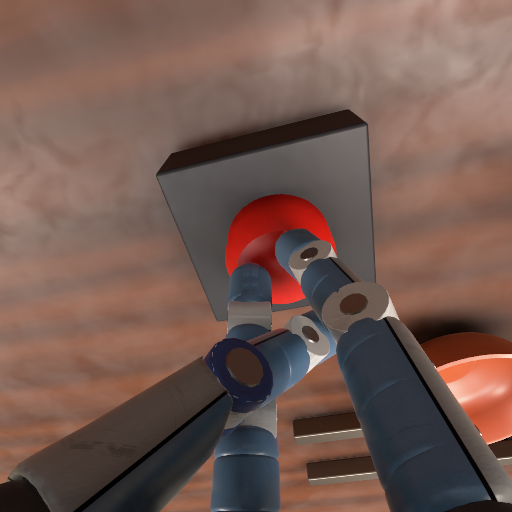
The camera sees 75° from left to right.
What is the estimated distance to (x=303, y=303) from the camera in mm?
200

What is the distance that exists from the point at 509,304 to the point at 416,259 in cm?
9.1

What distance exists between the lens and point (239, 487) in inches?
3.42

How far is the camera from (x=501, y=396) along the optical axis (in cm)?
27.5

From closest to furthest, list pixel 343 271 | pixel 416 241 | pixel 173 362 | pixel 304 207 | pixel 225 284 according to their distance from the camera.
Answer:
pixel 343 271 < pixel 304 207 < pixel 225 284 < pixel 416 241 < pixel 173 362

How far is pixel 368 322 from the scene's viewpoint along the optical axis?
76mm

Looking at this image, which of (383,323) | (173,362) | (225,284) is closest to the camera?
(383,323)

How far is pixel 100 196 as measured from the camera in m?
0.20

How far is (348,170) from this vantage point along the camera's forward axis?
155mm

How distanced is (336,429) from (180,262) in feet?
0.72

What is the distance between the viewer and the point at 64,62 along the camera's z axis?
163mm

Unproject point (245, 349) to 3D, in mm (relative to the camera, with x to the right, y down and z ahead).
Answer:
(-3, 24, 84)

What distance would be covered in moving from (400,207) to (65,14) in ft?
0.66

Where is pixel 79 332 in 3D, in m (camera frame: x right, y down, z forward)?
(-0.142, 0.061, 0.266)

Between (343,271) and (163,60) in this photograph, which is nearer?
(343,271)

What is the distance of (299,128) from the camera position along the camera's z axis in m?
0.16

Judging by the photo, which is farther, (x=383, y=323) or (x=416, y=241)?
(x=416, y=241)

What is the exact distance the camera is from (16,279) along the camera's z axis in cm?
23.7

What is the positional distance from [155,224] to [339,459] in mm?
337

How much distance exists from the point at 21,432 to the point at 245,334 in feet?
1.22

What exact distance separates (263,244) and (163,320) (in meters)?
0.15

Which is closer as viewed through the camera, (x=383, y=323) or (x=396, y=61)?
(x=383, y=323)

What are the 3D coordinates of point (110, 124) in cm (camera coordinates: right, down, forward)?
(-7.9, -7.1, 17.9)
